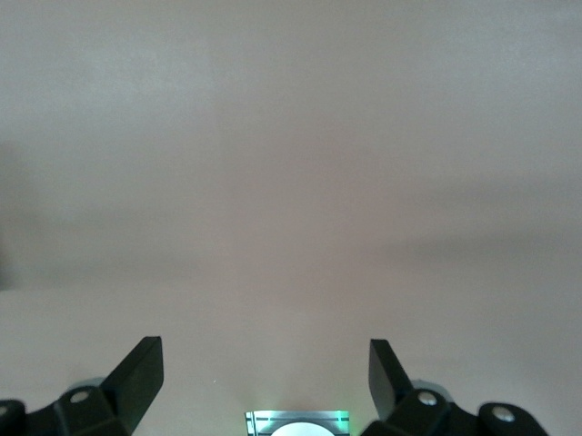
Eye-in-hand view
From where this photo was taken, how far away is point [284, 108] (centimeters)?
Around 50.7 cm.
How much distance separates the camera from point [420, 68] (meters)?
Around 0.480 m.
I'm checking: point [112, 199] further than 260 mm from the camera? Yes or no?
Yes.
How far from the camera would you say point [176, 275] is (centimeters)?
Around 59.7 cm.
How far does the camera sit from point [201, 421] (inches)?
Around 27.0 in.
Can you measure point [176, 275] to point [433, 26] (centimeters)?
Around 53.8 cm.
